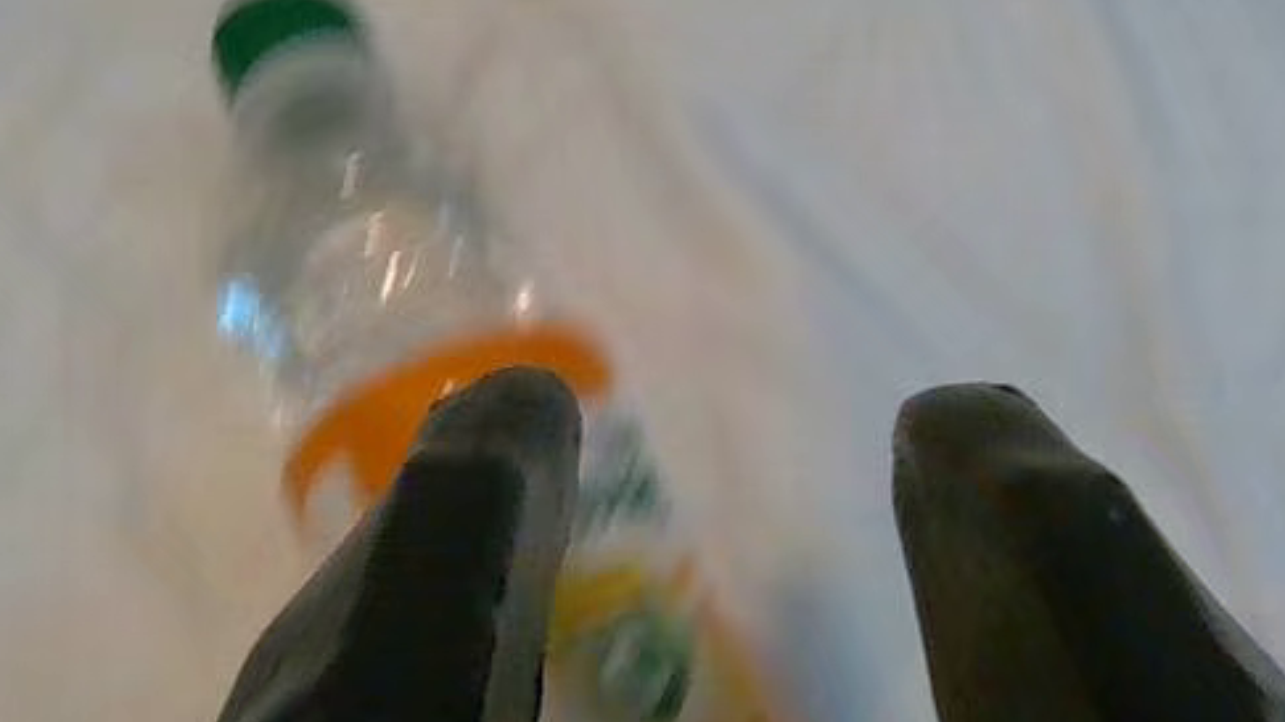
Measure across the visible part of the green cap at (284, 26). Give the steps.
Real size ≈ 2.8 cm
Edges: (211, 60), (341, 0)
Size in pixels = √((341 - 211)² + (60 - 0)²) = 143 px
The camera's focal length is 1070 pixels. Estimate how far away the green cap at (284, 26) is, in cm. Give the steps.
Distance = focal length · real size / size in pixels = 1070 · 2.8 / 143 = 21.0 cm
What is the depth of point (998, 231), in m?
0.234
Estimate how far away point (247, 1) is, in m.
0.212
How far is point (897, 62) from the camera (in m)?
0.254
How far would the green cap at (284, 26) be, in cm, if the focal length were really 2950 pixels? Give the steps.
Distance = focal length · real size / size in pixels = 2950 · 2.8 / 143 = 57.8 cm
